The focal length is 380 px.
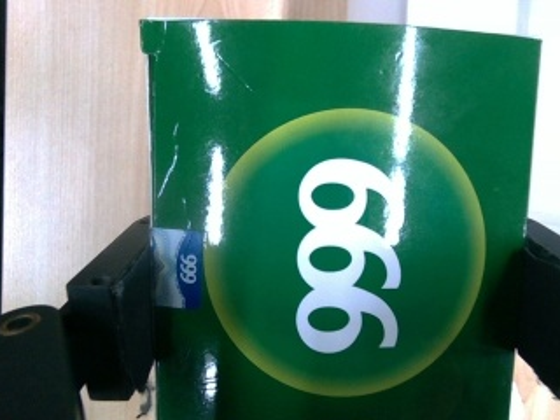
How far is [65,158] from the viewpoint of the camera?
0.849ft

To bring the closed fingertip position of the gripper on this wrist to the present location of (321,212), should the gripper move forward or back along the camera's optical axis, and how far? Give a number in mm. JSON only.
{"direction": "back", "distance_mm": 47}

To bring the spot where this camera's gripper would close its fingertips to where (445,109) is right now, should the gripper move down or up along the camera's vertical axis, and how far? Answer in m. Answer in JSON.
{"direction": "up", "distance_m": 0.024}

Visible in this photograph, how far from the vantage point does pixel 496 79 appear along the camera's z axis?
6.3 cm

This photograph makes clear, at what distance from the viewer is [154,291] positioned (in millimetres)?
71

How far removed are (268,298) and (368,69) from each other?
43mm

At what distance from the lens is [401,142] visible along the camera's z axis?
2.51 inches

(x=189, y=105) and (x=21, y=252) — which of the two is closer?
(x=189, y=105)

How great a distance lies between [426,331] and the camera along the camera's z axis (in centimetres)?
6.7

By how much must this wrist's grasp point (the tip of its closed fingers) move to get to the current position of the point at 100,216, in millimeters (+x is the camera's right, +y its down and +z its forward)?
(-136, -2, 152)

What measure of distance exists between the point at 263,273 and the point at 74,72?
0.827 feet

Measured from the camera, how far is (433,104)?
0.06 metres

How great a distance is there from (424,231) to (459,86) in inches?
1.01

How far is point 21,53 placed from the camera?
25.1 cm

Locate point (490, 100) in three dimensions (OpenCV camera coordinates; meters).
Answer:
(0.036, -0.019, 0.064)

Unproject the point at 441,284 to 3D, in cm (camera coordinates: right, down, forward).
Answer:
(2.9, 1.3, 6.7)

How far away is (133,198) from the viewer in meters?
0.27

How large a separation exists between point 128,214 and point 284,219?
226 millimetres

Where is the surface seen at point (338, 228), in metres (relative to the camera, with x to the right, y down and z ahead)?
(0.010, 0.003, 0.065)

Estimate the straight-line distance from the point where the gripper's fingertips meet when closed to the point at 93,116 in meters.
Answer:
0.21

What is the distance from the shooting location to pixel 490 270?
6.8 cm

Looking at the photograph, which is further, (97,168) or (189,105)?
(97,168)

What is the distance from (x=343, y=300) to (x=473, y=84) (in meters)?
0.04

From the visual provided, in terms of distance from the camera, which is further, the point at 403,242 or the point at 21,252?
the point at 21,252

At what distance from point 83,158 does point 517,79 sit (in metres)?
0.26
